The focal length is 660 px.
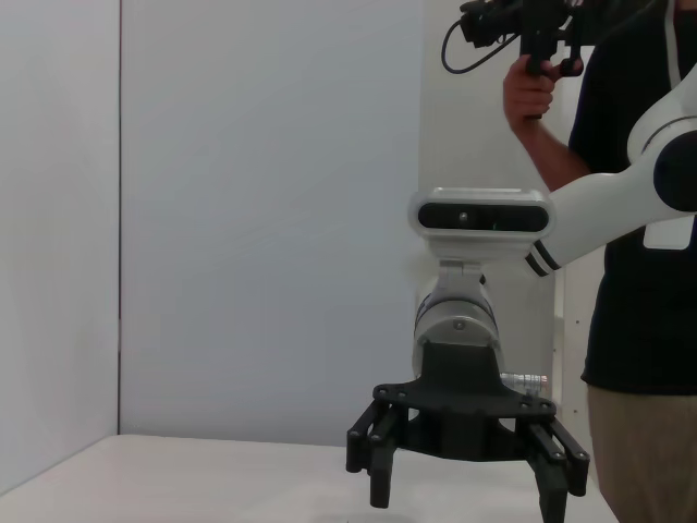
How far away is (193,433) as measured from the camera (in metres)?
0.871

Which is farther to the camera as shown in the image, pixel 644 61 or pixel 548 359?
pixel 548 359

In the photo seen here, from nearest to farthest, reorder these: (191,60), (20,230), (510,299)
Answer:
(20,230)
(191,60)
(510,299)

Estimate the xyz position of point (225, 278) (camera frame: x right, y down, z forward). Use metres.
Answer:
(-0.149, 0.018, 0.860)

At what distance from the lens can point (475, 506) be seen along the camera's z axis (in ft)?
2.125

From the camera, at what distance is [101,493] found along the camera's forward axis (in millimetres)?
661

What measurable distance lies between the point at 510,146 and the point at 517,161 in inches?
1.66

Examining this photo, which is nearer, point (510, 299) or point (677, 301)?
point (677, 301)

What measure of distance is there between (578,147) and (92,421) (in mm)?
777

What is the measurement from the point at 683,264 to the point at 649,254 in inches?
1.76

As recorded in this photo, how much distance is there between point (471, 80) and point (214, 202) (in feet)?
3.271

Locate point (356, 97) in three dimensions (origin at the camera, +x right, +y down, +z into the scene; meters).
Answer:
(0.020, -0.212, 0.841)

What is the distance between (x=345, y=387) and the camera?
856 millimetres

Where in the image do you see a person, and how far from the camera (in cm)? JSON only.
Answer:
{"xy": [644, 274], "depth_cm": 95.6}

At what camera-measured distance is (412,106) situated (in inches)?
33.17

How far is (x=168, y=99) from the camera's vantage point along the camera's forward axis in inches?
33.60

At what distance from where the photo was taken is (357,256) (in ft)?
2.786

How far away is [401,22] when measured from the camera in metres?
0.835
